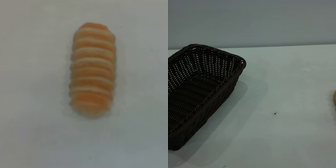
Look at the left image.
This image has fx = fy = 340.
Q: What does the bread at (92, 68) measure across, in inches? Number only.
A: 2.4
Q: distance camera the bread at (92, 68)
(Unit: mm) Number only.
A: 453
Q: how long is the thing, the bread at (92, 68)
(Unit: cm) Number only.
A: 13.5
